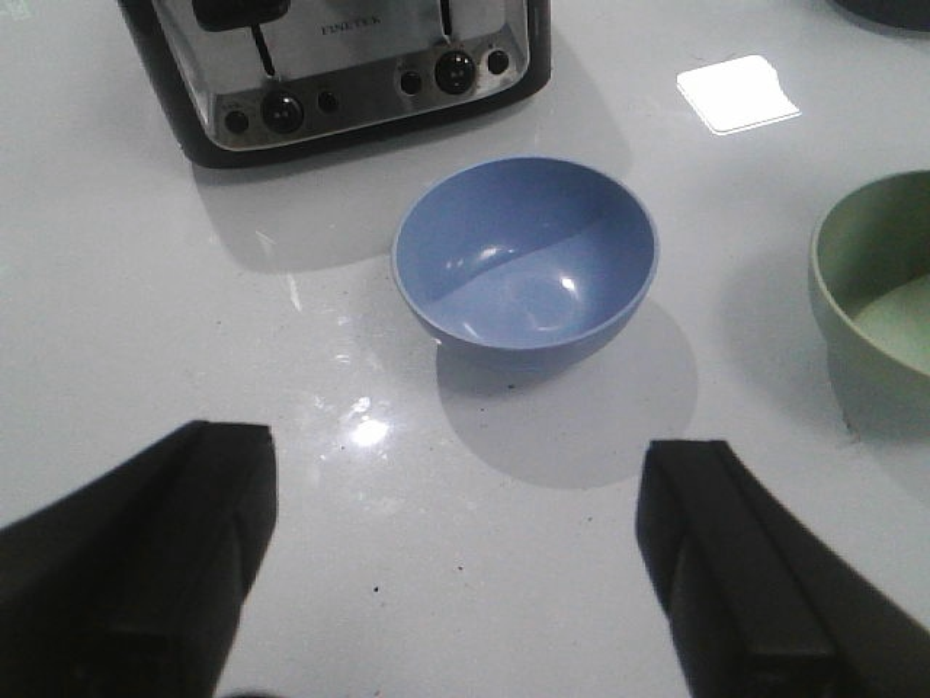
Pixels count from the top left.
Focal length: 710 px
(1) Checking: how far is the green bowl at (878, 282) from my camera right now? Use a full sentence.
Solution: The camera is separated from the green bowl at (878, 282) by 37.8 cm.
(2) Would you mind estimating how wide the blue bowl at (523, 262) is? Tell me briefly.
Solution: For the blue bowl at (523, 262), the width is 13.3 cm.
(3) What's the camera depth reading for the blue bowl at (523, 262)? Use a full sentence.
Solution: The range from the camera to the blue bowl at (523, 262) is 42.1 cm.
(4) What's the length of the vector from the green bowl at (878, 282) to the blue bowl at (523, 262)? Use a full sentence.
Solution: The actual distance between the green bowl at (878, 282) and the blue bowl at (523, 262) is close to 18.8 cm.
